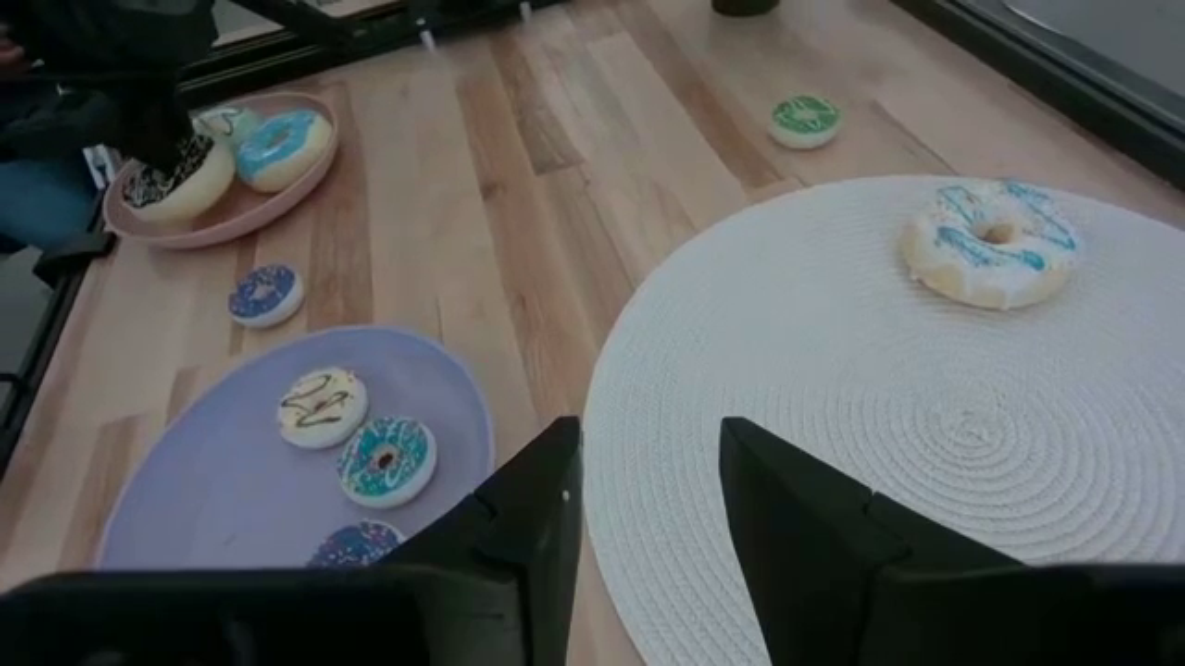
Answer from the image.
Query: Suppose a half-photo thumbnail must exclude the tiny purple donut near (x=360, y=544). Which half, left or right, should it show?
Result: Right
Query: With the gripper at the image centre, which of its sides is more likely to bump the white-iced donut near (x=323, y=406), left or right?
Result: Left
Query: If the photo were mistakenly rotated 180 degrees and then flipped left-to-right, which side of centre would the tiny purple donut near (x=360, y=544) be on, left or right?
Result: Left
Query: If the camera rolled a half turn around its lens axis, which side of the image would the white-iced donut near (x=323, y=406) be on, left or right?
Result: Right
